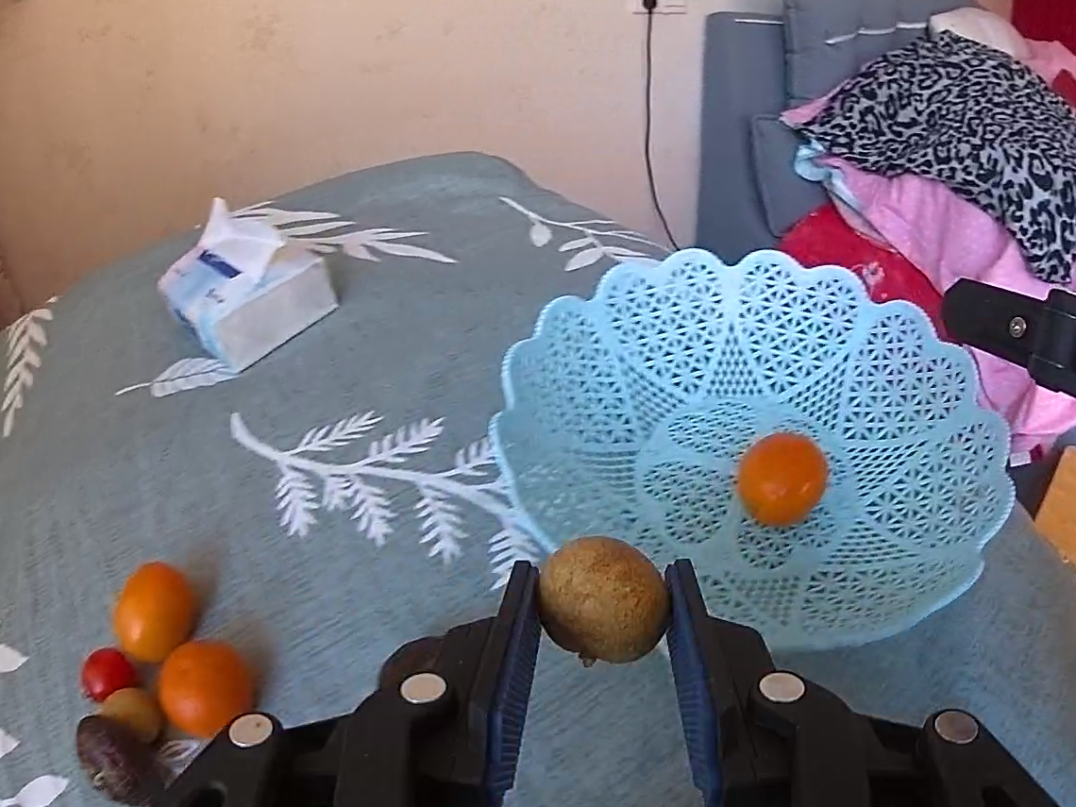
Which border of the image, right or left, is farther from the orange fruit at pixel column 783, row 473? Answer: Left
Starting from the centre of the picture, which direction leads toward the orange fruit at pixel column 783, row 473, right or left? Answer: Right
